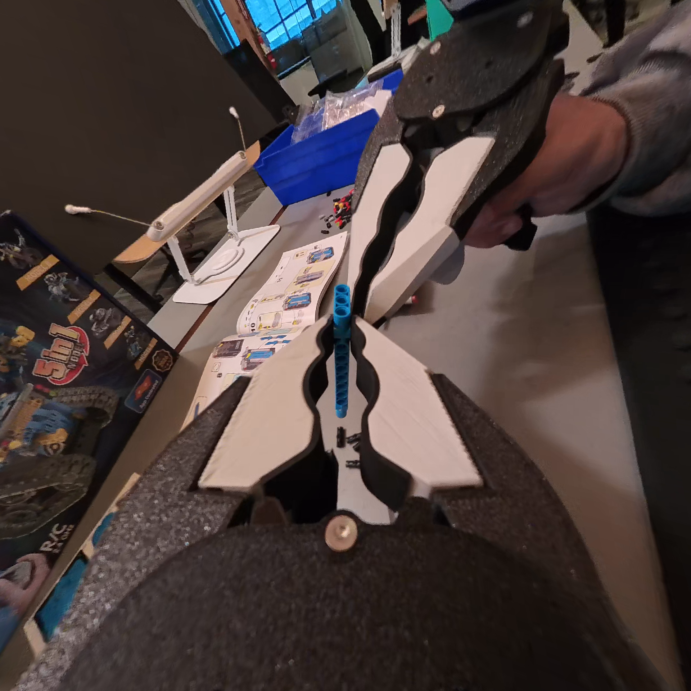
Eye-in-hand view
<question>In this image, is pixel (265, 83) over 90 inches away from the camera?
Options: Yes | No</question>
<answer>No</answer>
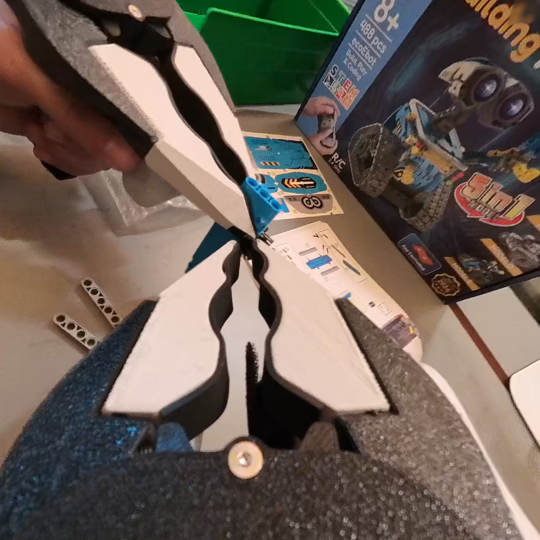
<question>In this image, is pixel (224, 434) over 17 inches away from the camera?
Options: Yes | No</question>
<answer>No</answer>
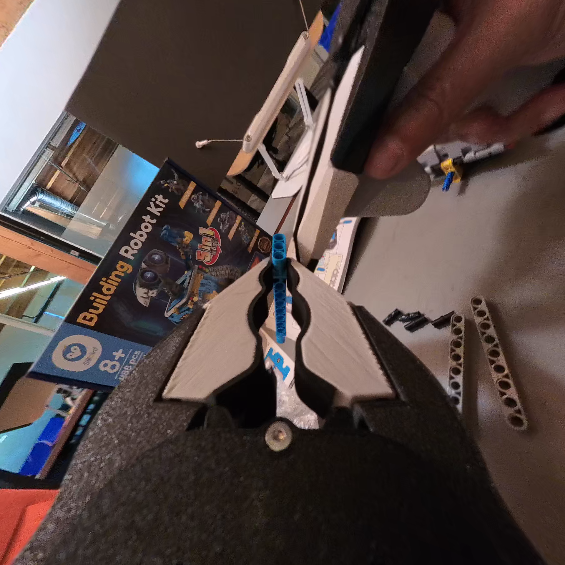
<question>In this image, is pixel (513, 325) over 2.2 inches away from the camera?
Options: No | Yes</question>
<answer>Yes</answer>
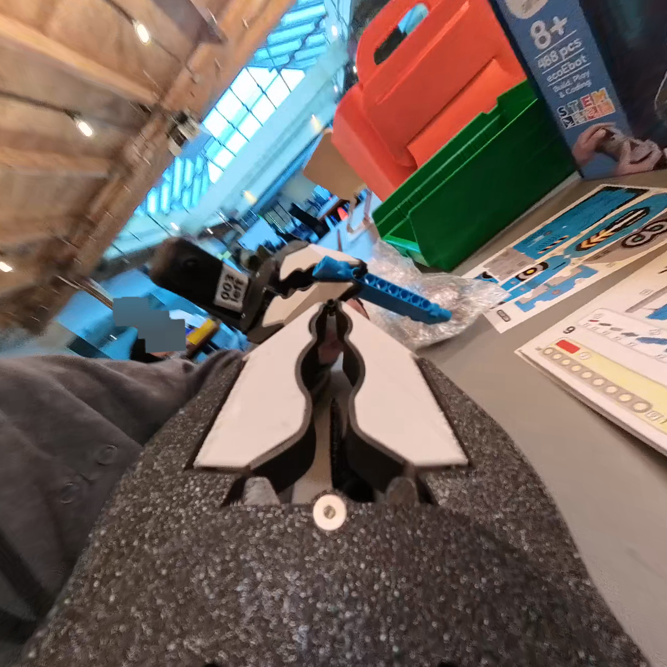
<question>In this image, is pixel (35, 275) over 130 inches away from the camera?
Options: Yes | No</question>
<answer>Yes</answer>
